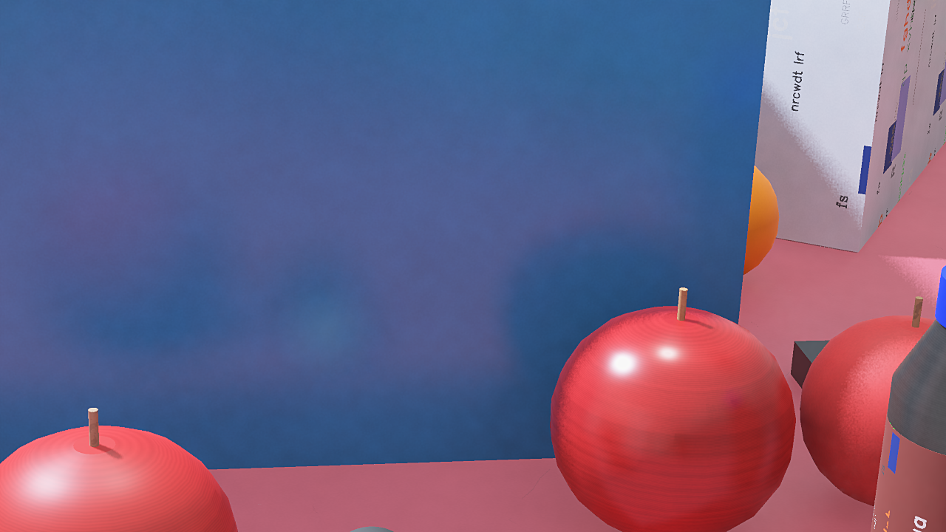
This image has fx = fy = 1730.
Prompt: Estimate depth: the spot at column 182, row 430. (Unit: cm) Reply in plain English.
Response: The scene depth at the spot at column 182, row 430 is 58.7 cm.

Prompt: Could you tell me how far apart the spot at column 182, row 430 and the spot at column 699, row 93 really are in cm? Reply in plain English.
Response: The spot at column 182, row 430 and the spot at column 699, row 93 are 20.8 cm apart.

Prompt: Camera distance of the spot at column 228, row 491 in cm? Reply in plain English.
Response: The range from the camera to the spot at column 228, row 491 is 58.0 cm.

